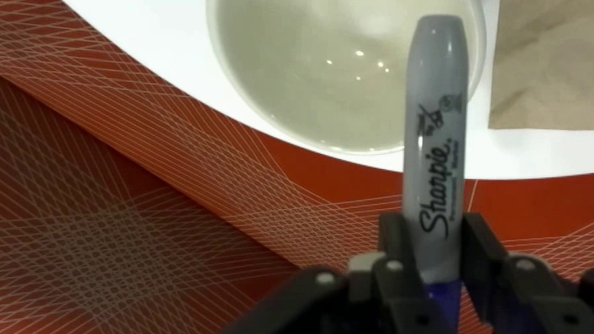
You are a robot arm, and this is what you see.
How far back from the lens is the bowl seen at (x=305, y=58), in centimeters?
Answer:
Approx. 27.3 centimeters
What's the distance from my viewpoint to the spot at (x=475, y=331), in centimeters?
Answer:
Approx. 101.9 centimeters
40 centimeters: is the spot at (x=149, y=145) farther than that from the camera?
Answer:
Yes
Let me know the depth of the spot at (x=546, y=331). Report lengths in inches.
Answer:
Approx. 3.5 inches
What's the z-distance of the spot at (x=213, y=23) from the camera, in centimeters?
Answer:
Approx. 23.3 centimeters
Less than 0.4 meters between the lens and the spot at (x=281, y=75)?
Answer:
Yes
